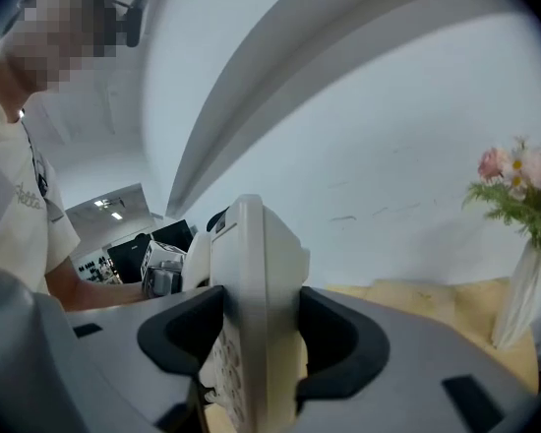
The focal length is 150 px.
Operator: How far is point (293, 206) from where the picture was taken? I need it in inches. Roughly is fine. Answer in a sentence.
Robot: Point (293, 206) sits 21 in from the camera.
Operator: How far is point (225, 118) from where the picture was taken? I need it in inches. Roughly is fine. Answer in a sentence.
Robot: Point (225, 118) sits 22 in from the camera.
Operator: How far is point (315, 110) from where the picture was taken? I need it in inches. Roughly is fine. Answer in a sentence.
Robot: Point (315, 110) sits 14 in from the camera.
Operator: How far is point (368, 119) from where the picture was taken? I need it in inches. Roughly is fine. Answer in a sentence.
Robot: Point (368, 119) sits 11 in from the camera.
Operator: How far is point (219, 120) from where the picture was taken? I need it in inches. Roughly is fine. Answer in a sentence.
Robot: Point (219, 120) sits 21 in from the camera.
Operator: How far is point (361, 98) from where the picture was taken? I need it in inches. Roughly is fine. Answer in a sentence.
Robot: Point (361, 98) sits 11 in from the camera.
